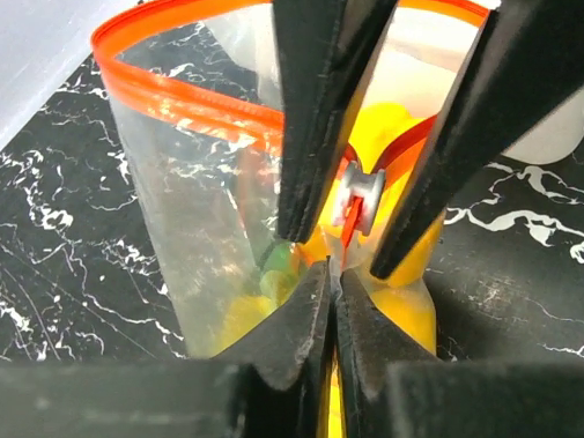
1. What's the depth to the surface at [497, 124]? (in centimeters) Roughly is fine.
8
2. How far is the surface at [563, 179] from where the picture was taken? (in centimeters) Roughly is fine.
35
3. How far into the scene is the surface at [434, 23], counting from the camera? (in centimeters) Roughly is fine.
28
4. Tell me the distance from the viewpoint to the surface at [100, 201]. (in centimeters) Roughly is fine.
53
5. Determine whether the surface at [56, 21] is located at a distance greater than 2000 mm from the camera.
No.
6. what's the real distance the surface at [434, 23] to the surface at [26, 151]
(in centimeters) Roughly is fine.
54
